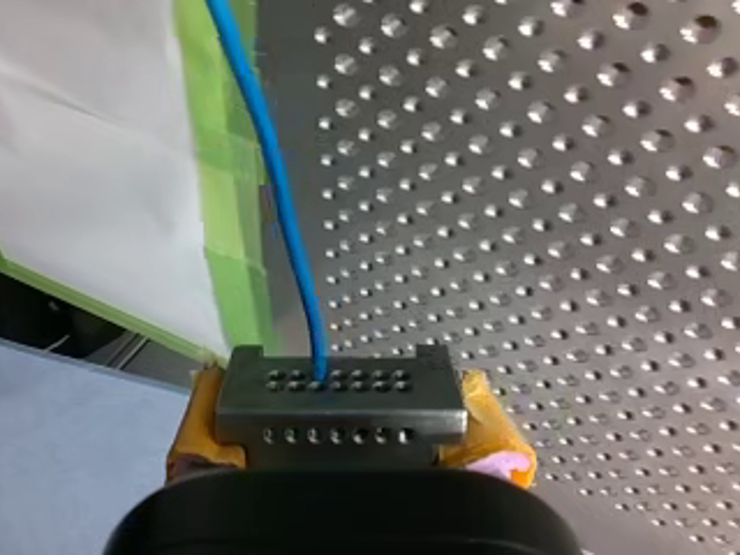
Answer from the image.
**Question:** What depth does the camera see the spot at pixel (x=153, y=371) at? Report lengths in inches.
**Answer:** 43.7 in

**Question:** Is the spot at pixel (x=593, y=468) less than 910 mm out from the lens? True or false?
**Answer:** true

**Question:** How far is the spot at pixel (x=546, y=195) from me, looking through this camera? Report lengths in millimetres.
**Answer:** 282 mm

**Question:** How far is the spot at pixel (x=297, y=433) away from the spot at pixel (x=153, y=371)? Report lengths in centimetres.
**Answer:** 106.0 cm

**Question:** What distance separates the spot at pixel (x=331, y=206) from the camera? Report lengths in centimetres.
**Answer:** 34.2 cm

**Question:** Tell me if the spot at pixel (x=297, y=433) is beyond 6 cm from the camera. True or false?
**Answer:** true

